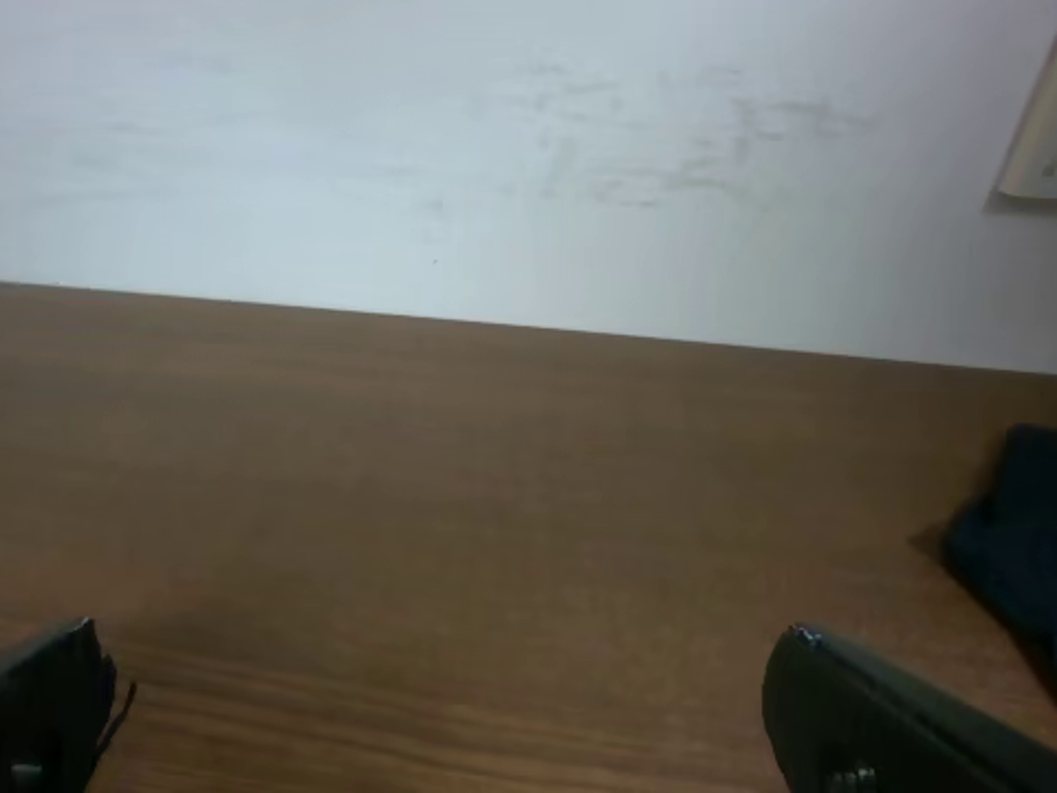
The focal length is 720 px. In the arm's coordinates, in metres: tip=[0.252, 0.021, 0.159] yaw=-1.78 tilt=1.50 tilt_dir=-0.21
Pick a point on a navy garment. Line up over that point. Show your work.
Navy garment: at (1047, 540)
Spot straight below the gripper: below the picture
Gap right in the picture ~ 0.312 m
Gap up in the picture ~ 0.214 m
Picture right, in the arm's axes = (cos(yaw), sin(yaw)) = (cos(-1.78), sin(-1.78)) = (-0.208, -0.978)
Picture up, in the arm's axes = (-sin(yaw), cos(yaw)) = (0.978, -0.208)
Move = gap right * picture right + gap up * picture up = 0.312 * (-0.208, -0.978) + 0.214 * (0.978, -0.208) = (0.144, -0.350) m
Goal = tip + move = (0.252, 0.021) + (0.144, -0.350) = (0.396, -0.329) m
Length of the move = sqrt(0.144**2 + (-0.350)**2) = 0.378 m
Lined up to begin with (within 0.02 m)? 0.378 >= 0.02, so no
